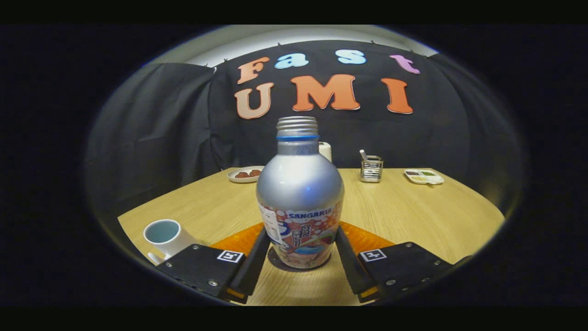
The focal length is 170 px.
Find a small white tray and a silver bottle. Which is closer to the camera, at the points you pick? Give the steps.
Small white tray: at (423, 176), depth ≈ 45.0 cm
Silver bottle: at (299, 184), depth ≈ 8.6 cm
Depths: 8.6 < 45.0
Closer: silver bottle
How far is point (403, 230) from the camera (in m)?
0.205
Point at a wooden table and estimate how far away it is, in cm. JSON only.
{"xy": [413, 211], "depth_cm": 26.2}
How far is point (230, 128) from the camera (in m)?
1.036
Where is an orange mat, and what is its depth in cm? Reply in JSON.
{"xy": [367, 239], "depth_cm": 10.1}
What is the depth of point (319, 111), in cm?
76.1
